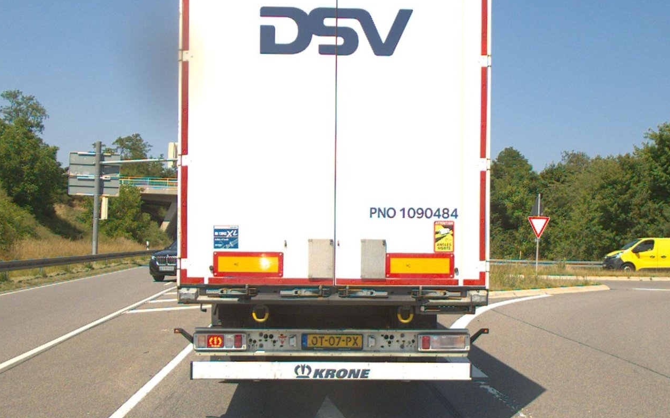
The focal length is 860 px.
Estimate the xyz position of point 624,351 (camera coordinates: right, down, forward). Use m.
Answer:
(4.29, 2.02, 12.64)

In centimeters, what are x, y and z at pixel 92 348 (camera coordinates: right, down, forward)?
(-341, 187, 1200)

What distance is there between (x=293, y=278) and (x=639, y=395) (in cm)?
419

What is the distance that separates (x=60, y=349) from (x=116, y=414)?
4762 millimetres

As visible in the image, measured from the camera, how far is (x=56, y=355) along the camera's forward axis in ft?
36.9

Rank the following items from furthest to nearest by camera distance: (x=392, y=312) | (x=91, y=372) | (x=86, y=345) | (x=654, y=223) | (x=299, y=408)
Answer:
1. (x=654, y=223)
2. (x=86, y=345)
3. (x=91, y=372)
4. (x=392, y=312)
5. (x=299, y=408)

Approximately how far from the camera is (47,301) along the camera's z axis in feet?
69.3

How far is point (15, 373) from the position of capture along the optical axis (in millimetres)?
9686

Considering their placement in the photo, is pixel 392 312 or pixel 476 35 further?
pixel 392 312

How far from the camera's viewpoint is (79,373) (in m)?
9.85

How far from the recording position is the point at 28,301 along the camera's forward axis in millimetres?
20805

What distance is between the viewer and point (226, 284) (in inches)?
273

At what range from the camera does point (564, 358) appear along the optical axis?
38.0ft

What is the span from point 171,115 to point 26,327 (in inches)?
363

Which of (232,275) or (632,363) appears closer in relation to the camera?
(232,275)

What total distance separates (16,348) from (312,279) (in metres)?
6.72

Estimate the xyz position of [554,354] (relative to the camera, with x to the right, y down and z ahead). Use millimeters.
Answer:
(3127, 1974, 12155)

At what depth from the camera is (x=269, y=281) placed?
6.92 meters

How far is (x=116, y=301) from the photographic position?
2104 centimetres

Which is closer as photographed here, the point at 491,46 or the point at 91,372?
the point at 491,46

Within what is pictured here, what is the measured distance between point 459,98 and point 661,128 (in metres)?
49.6

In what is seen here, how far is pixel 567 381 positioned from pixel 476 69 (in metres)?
3.97

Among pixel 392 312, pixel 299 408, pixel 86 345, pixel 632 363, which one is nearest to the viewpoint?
pixel 299 408
